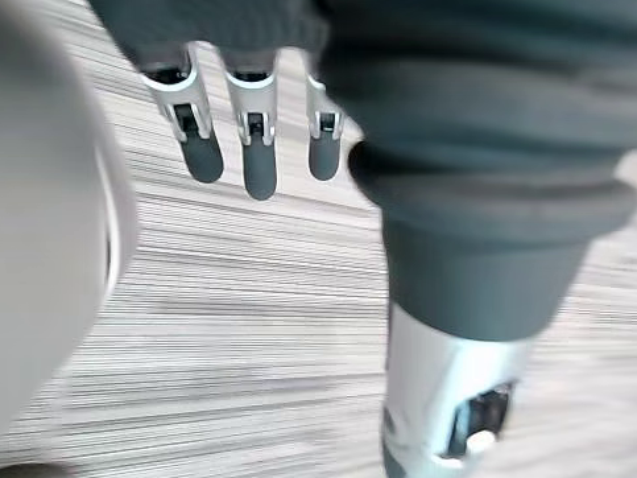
Q: Does pixel (242, 3) fall at a range of less than 28 mm from the camera? True or false?
A: False.
Q: Along the viewing direction, how far away is pixel (144, 0) in mm? Digits only.
A: 70
Q: Guess how far pixel (408, 362) is from the lens. [mm] Digits only.
A: 109
Q: Not the pixel distance, the real one: how far is pixel (505, 93) from pixel (408, 362) in mm? Digits only.
A: 74
Q: What depth would a depth sensor at the camera report for pixel (613, 188) in mm? Digits only.
A: 74
Q: What distance is pixel (603, 428) from the camera at in mm? Digits only.
A: 918
Q: Range to pixel (133, 12) in mm? Digits only.
A: 74
